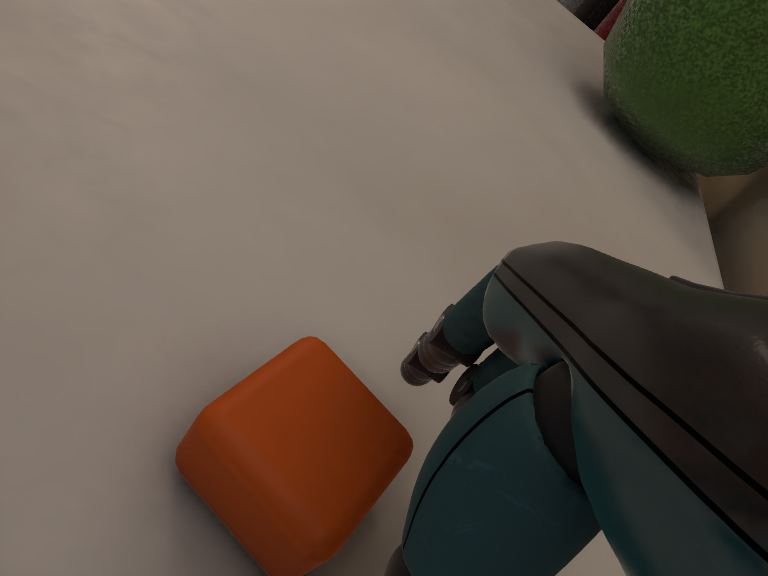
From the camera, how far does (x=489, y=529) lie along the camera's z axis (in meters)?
0.086

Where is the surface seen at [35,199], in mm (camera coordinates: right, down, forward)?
(-141, -36, 218)

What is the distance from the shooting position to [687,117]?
645 mm

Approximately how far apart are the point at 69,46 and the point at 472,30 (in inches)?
21.02

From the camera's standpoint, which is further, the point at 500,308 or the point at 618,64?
the point at 618,64

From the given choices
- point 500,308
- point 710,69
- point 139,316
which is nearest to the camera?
point 500,308

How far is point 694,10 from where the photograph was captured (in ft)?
1.960

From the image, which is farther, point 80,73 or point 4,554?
point 80,73

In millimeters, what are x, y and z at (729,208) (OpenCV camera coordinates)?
(528, -121, 823)

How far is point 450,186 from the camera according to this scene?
1.338 ft

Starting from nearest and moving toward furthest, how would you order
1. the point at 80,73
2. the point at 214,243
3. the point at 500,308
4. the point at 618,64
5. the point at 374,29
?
the point at 500,308
the point at 214,243
the point at 80,73
the point at 374,29
the point at 618,64

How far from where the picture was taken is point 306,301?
26.1cm

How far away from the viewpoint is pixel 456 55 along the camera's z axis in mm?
599

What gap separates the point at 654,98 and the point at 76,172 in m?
0.652

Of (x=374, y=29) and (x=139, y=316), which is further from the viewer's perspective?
(x=374, y=29)

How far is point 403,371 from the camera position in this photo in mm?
215

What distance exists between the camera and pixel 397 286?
304mm

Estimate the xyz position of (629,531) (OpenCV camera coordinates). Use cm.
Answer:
(3.0, 3.0, 6.6)

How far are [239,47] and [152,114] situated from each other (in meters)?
0.116

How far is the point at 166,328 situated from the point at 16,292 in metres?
0.052

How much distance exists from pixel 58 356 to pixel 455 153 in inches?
13.39

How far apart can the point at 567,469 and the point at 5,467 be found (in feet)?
0.531

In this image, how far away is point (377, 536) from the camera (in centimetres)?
20.7
